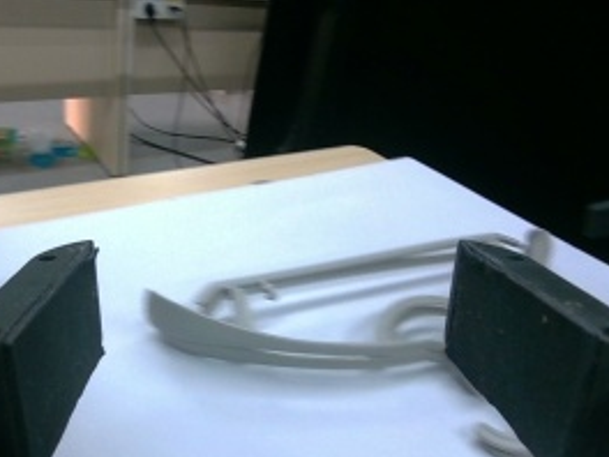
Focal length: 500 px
### How far from the camera would you say point <139, 102> is, in centimetres? Digits only.
193.9

### How far from the camera would you say point <552, 328> is, in centimetres? Digits only.
8.0

### How far from the camera would you say point <340, 250> is, in centimetres? Digits only.
51.4

### How far from the camera would you say point <98, 178> is, in centimetres? Digits only.
182.9

### How far from the camera would you say point <367, 405> is, in centimetres? Digits only.
35.3

